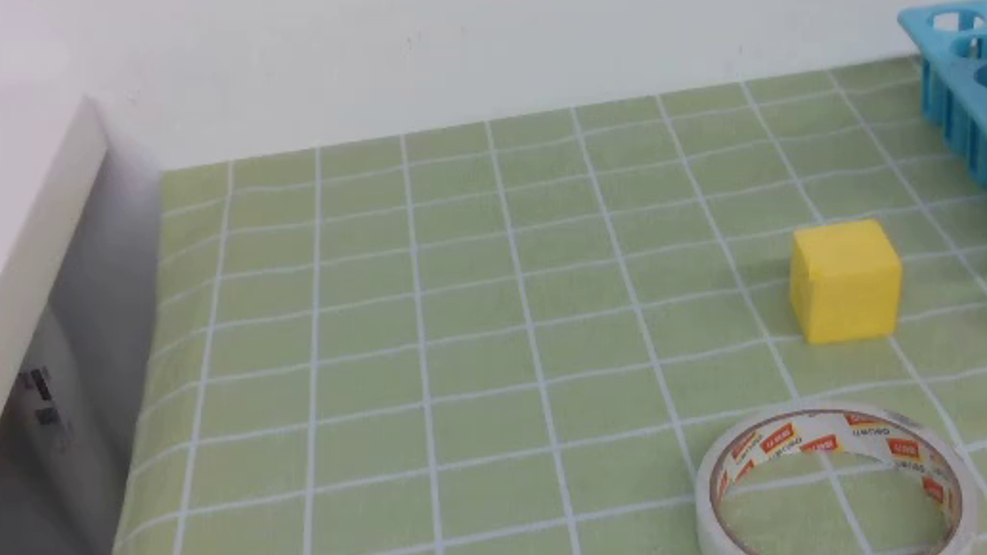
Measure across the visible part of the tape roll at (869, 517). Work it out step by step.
Physical span: about 9.7 cm
Edge pixels: (699, 517), (974, 517)
Span in pixels = 974 - 699 = 275 px
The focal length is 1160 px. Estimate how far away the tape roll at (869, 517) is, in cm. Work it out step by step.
Depth = focal length * physical span / span in pixels = 1160 * 9.7 / 275 = 40.9 cm
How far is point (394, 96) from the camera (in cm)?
72.4
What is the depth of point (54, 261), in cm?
60.7
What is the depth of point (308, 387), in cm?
54.8
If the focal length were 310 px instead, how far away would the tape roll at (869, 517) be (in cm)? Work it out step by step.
Depth = focal length * physical span / span in pixels = 310 * 9.7 / 275 = 10.9 cm
